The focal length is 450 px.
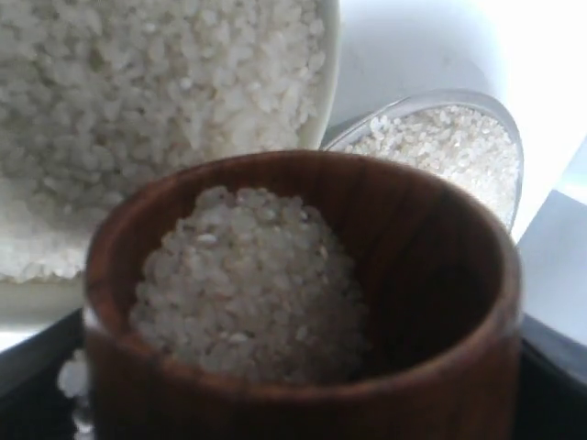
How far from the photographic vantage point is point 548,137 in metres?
0.36

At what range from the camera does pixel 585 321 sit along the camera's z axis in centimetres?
43.3

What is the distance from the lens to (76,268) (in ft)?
0.38

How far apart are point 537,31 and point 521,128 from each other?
73mm

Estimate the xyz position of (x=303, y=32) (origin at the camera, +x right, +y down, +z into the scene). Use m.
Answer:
(0.003, -0.044, 0.119)

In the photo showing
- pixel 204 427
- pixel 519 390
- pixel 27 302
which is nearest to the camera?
pixel 204 427

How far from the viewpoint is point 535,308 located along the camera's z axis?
46.5cm

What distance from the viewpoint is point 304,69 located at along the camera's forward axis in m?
0.12

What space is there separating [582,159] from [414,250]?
1.259ft

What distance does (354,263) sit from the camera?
117 millimetres

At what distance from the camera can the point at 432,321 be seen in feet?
0.35

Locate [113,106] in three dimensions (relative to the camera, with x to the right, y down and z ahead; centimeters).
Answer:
(-3.8, -2.0, 9.5)

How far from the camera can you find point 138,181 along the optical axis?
4.18 inches

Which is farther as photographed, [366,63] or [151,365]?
[366,63]

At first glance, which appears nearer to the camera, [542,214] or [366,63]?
[366,63]

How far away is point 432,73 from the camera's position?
0.24 m

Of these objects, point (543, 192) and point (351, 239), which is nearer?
point (351, 239)

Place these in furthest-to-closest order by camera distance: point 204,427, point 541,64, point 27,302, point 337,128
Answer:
1. point 541,64
2. point 337,128
3. point 27,302
4. point 204,427

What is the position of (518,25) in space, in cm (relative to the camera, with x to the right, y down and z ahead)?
(13.0, -10.1, 26.2)

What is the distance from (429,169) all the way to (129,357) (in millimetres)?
161

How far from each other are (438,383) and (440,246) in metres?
0.05

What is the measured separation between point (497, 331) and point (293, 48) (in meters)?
0.08

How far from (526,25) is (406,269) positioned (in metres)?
0.23
